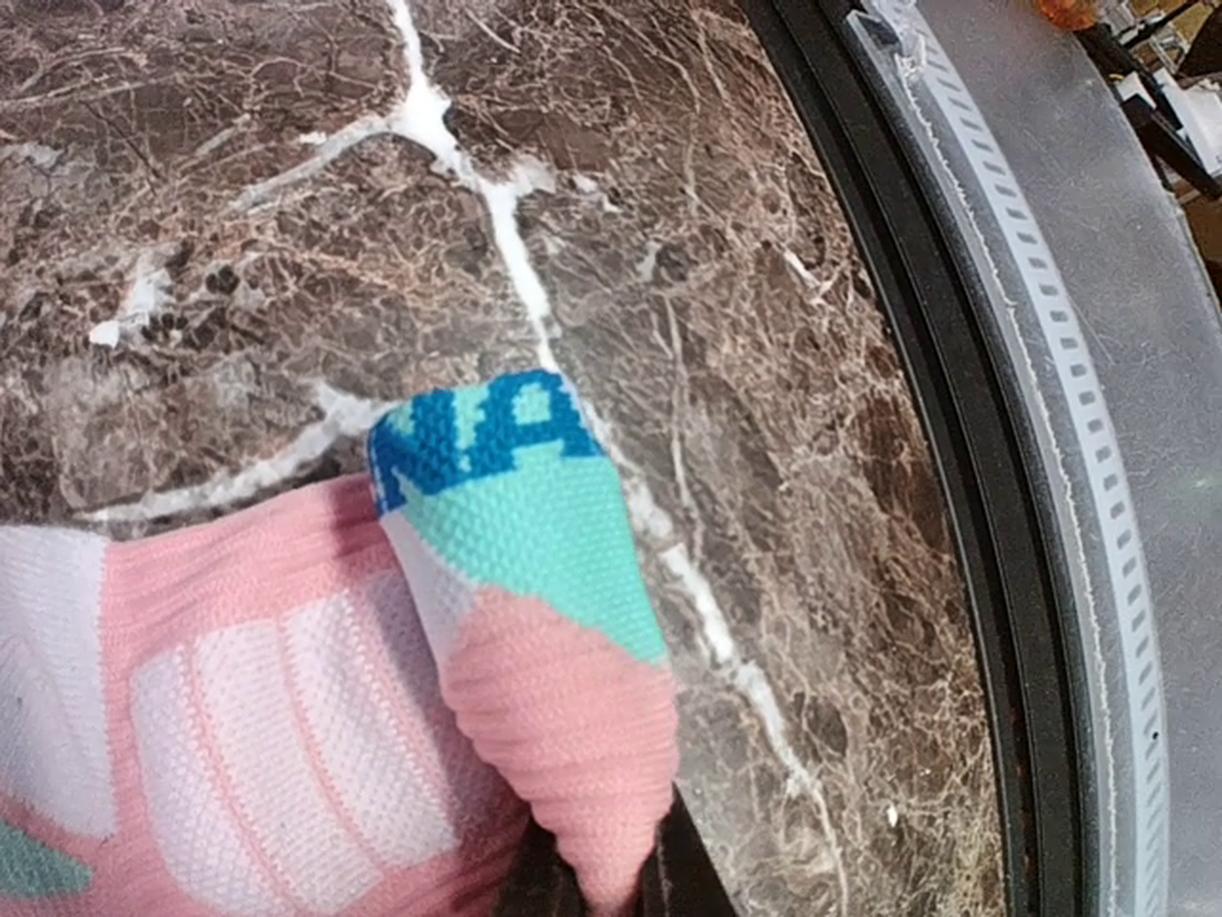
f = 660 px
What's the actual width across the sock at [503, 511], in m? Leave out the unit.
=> 0.027
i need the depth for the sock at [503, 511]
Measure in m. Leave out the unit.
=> 0.073
